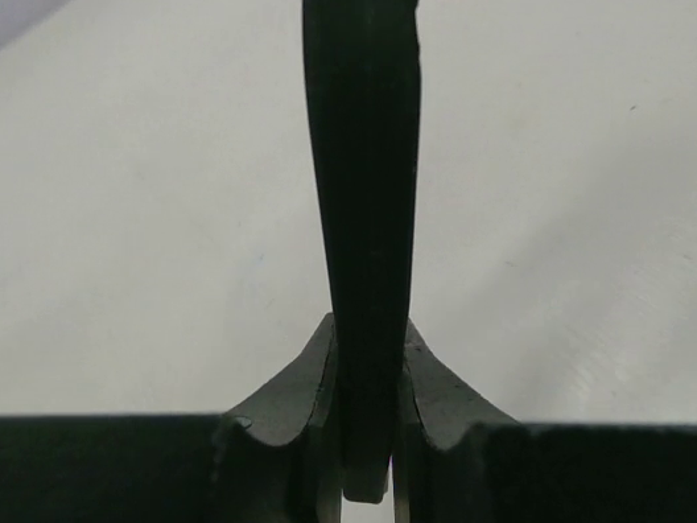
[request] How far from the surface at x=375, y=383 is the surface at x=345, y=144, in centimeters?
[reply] 4.7cm
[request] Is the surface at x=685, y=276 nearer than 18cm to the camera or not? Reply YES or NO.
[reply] NO
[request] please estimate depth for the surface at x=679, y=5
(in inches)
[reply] 15.7in
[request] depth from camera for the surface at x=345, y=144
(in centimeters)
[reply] 6.0cm
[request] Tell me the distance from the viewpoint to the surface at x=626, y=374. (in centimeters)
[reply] 29.1cm
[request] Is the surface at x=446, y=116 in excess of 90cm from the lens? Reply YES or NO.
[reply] NO
